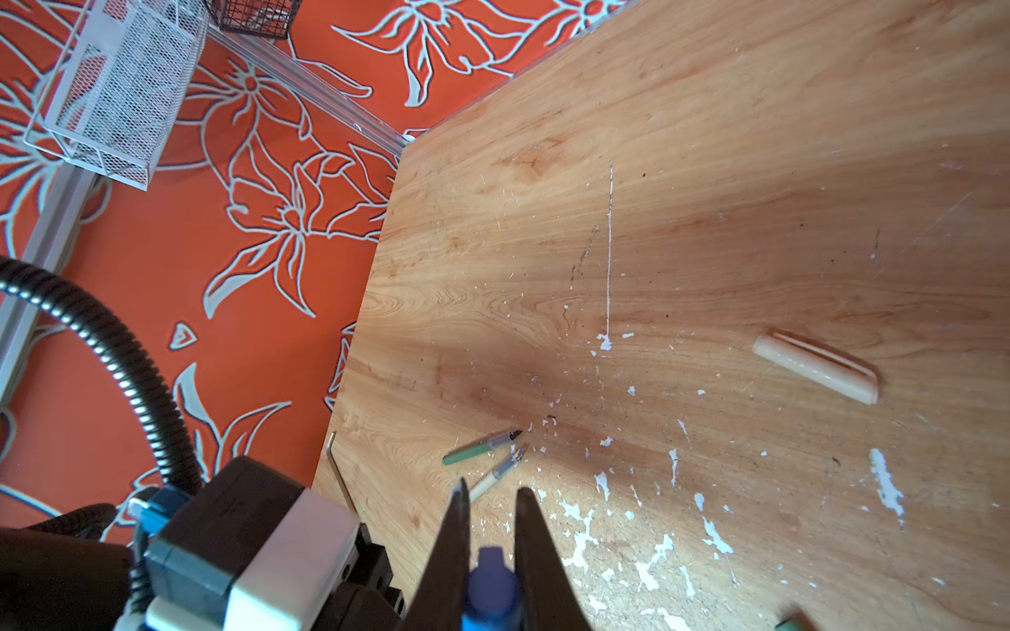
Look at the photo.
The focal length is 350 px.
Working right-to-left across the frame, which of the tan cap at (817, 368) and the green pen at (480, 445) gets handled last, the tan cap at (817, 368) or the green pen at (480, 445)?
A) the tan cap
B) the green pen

B)

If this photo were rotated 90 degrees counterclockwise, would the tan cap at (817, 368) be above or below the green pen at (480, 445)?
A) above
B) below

A)

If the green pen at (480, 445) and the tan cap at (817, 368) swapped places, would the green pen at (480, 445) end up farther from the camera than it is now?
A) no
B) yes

A)

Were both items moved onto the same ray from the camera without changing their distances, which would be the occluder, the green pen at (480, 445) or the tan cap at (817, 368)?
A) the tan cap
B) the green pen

A)

